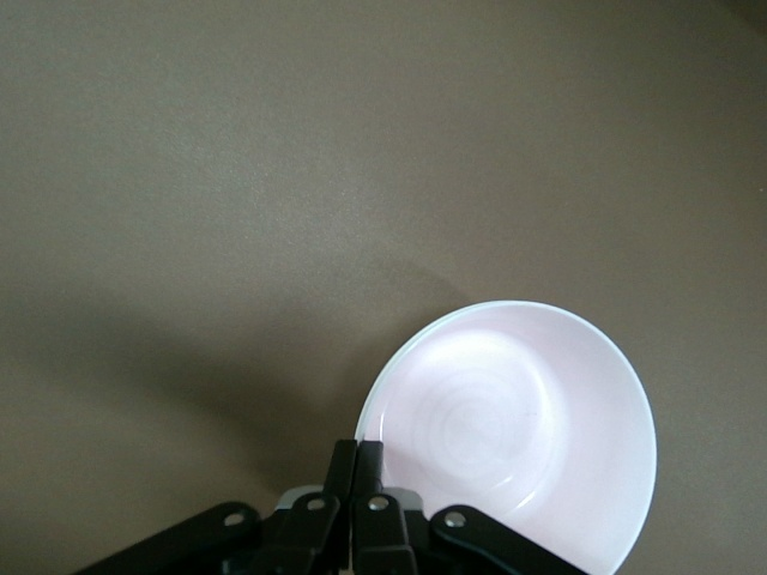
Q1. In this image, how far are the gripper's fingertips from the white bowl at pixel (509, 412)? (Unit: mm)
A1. Roughly 68 mm

